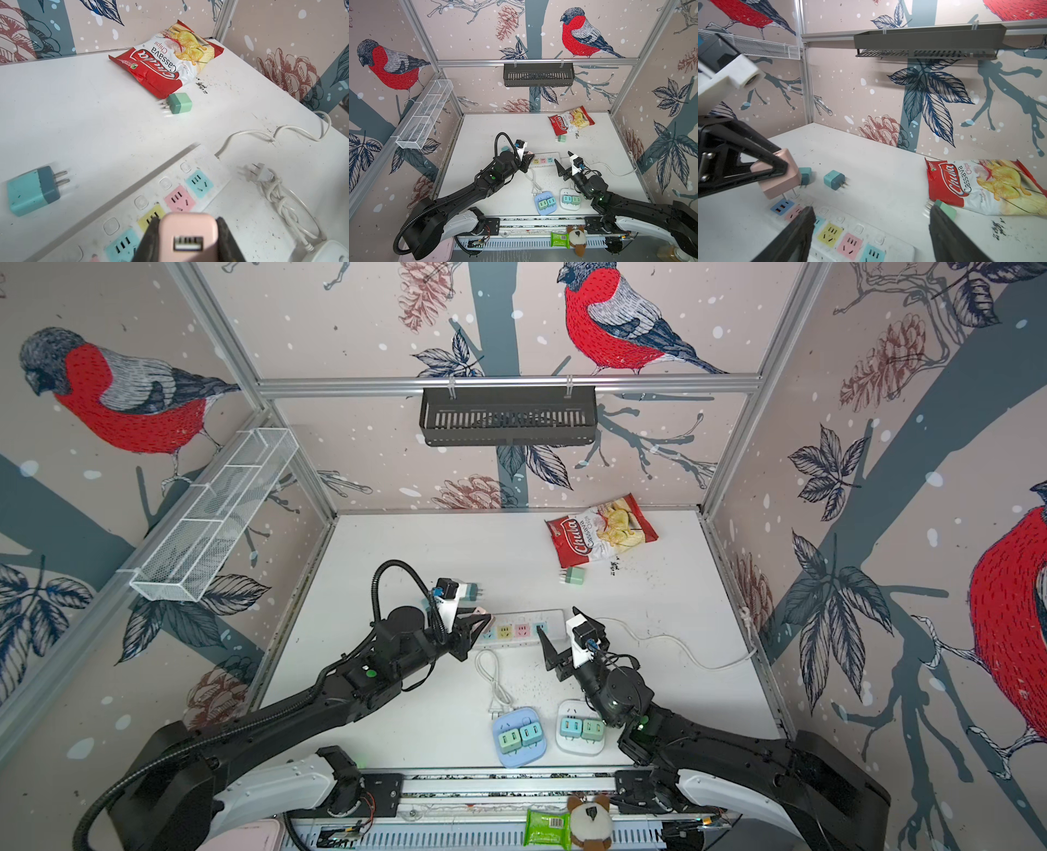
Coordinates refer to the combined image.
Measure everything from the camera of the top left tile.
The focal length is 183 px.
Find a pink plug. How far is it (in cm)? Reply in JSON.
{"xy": [188, 247], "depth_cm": 7.4}
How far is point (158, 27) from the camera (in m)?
0.617
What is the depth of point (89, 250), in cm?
19.6
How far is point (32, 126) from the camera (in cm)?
30.5
